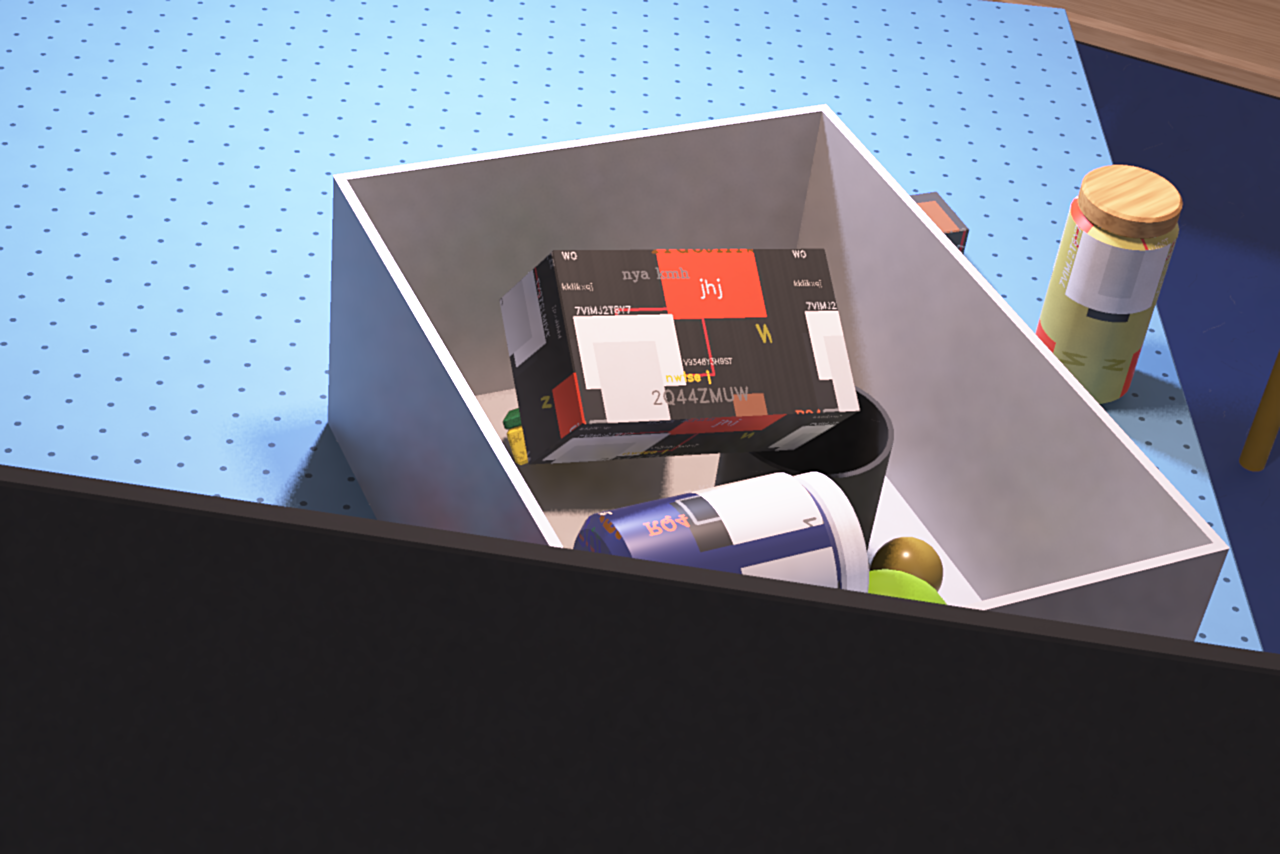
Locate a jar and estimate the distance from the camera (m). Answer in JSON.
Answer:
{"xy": [1109, 276], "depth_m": 1.294}

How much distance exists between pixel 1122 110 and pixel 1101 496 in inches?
76.41

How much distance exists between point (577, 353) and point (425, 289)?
0.230 m

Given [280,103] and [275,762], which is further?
[280,103]

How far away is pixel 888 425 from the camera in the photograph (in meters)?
1.160

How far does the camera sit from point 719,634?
55.8cm

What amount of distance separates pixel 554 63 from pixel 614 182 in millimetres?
402

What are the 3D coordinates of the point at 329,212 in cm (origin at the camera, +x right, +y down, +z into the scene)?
(-20.4, -14.1, 143.4)

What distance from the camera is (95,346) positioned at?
1.299 meters

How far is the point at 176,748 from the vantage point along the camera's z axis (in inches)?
23.86

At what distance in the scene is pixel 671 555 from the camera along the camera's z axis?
3.264 feet

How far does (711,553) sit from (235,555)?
0.464 meters

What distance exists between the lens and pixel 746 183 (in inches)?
50.46

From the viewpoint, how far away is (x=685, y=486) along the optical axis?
125.4cm

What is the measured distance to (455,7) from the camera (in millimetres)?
1665

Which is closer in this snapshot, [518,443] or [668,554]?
[668,554]

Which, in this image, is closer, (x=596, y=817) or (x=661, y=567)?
(x=661, y=567)

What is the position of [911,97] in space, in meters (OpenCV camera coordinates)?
(0.203, -0.247, 1.635)
